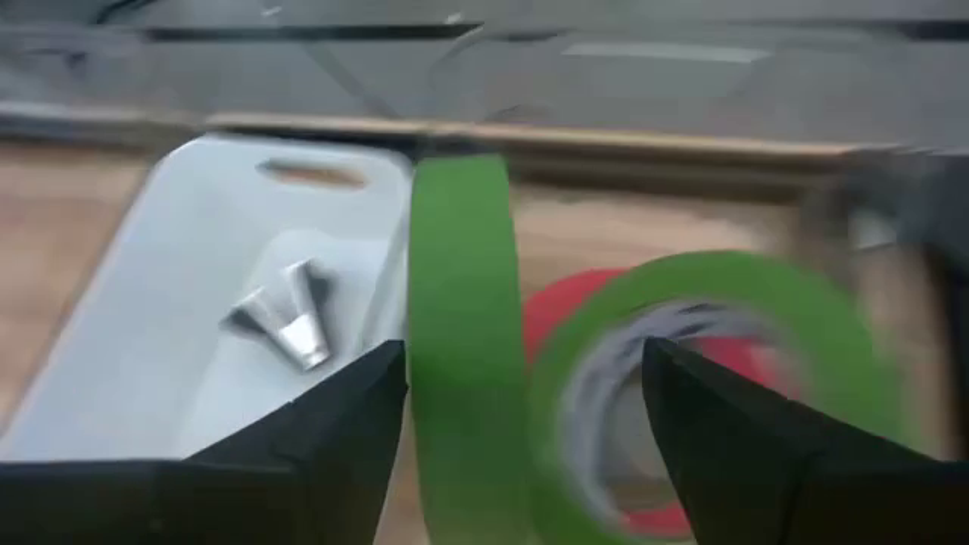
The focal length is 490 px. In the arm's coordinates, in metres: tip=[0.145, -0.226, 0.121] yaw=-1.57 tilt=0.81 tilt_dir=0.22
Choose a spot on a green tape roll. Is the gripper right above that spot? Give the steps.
Green tape roll: at (461, 341)
Spot straight below the gripper: (559, 417)
Offset right in the picture ≈ -0.011 m
Offset up in the picture ≈ 0.000 m
Picture right, in the arm's axes = (cos(yaw), sin(yaw)) = (cos(-1.57), sin(-1.57)) = (0.001, -1.000)
Picture up, in the arm's axes = (-sin(yaw), cos(yaw)) = (1.000, 0.001)
Move = offset right × picture right + offset up × picture up = -0.011 × (0.001, -1.000) + 0.000 × (1.000, 0.001) = (0.000, 0.011) m
Target = tip + move = (0.145, -0.226) + (0.000, 0.011) = (0.145, -0.215) m
Length of the move = √(0.000² + 0.011²) = 0.011 m
Lined up (within 0.02 m)? 0.011 < 0.02, so yes
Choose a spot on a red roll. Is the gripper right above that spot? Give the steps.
Red roll: at (547, 306)
Spot straight below the gripper: (559, 417)
Offset right in the picture ≈ -0.003 m
Offset up in the picture ≈ 0.049 m
Picture right, in the arm's axes = (cos(yaw), sin(yaw)) = (cos(-1.57), sin(-1.57)) = (0.001, -1.000)
Picture up, in the arm's axes = (-sin(yaw), cos(yaw)) = (1.000, 0.001)
Move = offset right × picture right + offset up × picture up = -0.003 × (0.001, -1.000) + 0.049 × (1.000, 0.001) = (0.049, 0.003) m
Target = tip + move = (0.145, -0.226) + (0.049, 0.003) = (0.194, -0.223) m
Length of the move = √(0.049² + 0.003²) = 0.049 m
Lined up (within 0.02 m)? 0.049 ≥ 0.02, so no
